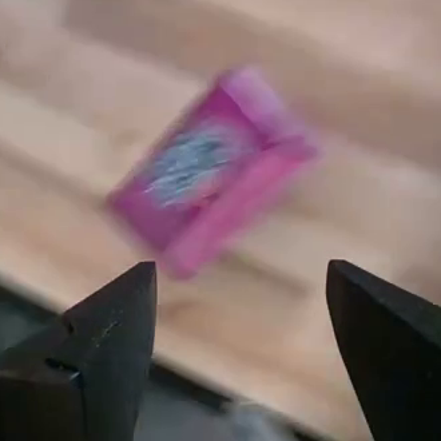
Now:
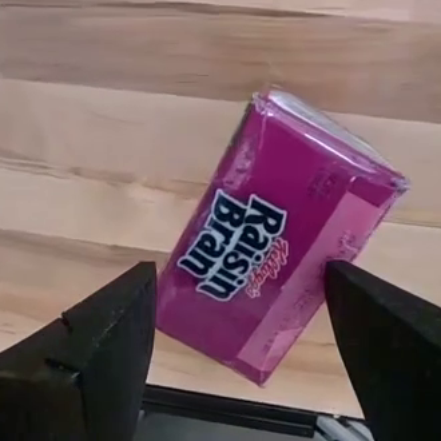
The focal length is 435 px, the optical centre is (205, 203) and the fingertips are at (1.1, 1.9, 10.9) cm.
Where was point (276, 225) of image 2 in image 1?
[215, 159]
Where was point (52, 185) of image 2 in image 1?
[70, 126]
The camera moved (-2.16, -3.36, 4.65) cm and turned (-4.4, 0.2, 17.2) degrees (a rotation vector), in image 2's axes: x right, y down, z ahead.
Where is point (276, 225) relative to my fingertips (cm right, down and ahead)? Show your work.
Same point in image 1: (215, 159)
Lens distortion: small
Corrected for the turn = (215, 159) rotated by (4.4, -0.2, -17.2) degrees = (195, 125)
Parallax in y = 125 - 225 = -100 px
Pixels from centre = 125 - 203 = -78 px
Depth = (focal length * move down - pixels from centre * move ahead) / parallax = (435 * (-3.36) - (-78) * 4.65) / (-100) = (-1461.6 - (-362.7)) / (-100) = -1098.9 / (-100) = 11.0 cm
Right of the camera = (x - centre x) * depth / focal length = (276 - 205) * 11.0 / 435 = 1.8 cm
Down from the camera = (y - centre y) * depth / focal length = (225 - 203) * 11.0 / 435 = 0.6 cm
Offset = (right, down, depth) - fingertips = (1.8, 0.6, 11.0) - (1.1, 1.9, 10.9) = (0.7, -1.3, 0.1) cm
Between the fingers? maybe
